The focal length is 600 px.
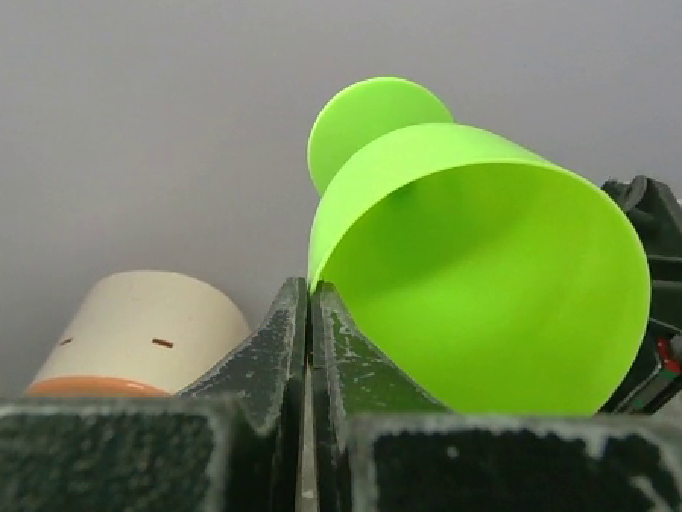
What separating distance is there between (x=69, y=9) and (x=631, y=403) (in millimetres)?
594

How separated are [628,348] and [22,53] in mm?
632

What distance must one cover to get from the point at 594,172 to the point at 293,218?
51.9cm

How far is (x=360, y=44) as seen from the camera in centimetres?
70.9

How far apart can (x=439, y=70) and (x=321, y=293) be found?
69.9 cm

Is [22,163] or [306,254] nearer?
[22,163]

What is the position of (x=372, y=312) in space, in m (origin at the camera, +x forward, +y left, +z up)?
(0.193, -0.010, -0.018)

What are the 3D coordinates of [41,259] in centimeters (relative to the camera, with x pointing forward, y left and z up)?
(73.3, 37.7, -0.4)

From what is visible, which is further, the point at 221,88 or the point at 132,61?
the point at 221,88

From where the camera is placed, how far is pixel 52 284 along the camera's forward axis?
0.761 m

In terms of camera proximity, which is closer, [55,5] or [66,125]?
[55,5]

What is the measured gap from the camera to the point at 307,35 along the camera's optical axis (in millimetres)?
679

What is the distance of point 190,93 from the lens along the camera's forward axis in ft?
2.207

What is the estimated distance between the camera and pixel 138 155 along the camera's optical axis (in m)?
0.696

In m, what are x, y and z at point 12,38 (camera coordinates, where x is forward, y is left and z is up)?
(0.572, 0.332, 0.219)

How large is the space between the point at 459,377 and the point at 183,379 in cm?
49.2

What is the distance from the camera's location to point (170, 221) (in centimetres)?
76.5

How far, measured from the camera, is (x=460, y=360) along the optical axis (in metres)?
0.182

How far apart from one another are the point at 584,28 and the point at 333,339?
2.772ft

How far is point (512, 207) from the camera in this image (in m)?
0.182

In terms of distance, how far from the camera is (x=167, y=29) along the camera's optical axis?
62.0 centimetres

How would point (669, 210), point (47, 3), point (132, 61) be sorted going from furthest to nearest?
point (132, 61), point (47, 3), point (669, 210)

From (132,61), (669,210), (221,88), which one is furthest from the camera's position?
(221,88)
